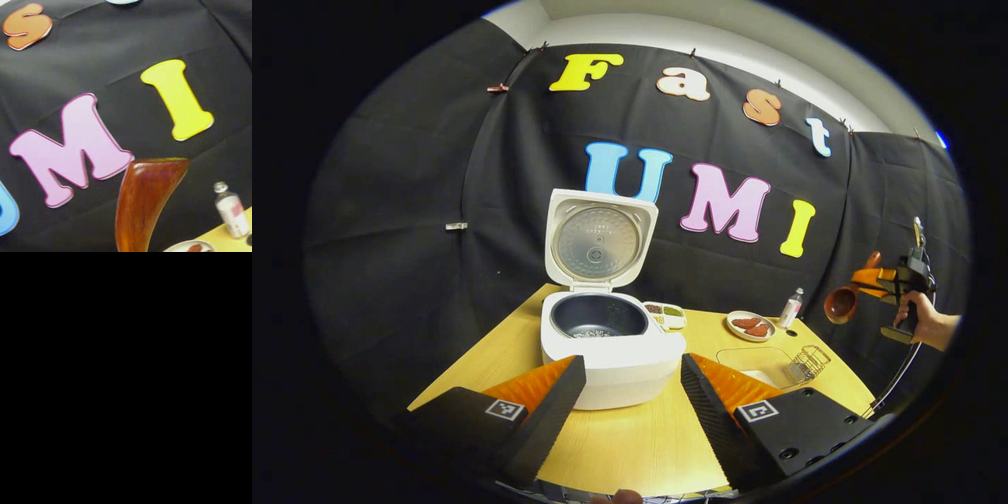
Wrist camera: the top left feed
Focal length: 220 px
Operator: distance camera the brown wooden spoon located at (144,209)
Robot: 3.7 inches
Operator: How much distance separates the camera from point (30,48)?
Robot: 28.6 inches
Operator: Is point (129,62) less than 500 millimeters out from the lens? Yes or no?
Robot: no
